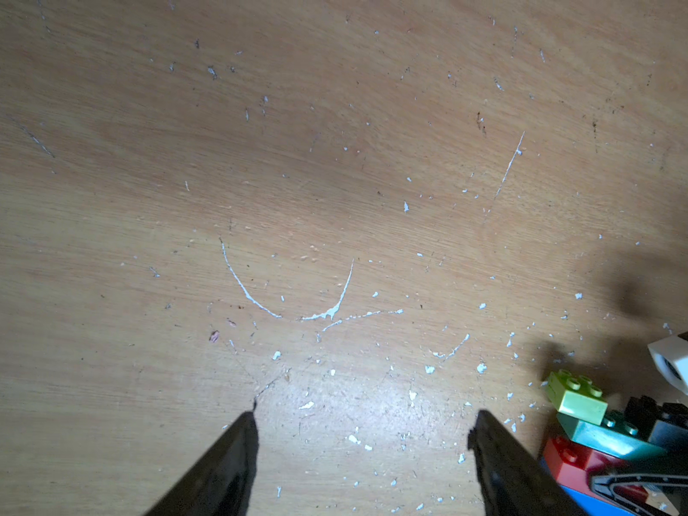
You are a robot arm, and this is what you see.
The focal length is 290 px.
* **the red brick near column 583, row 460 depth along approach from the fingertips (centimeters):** 9
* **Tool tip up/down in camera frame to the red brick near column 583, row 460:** down
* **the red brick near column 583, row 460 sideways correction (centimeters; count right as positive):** 19
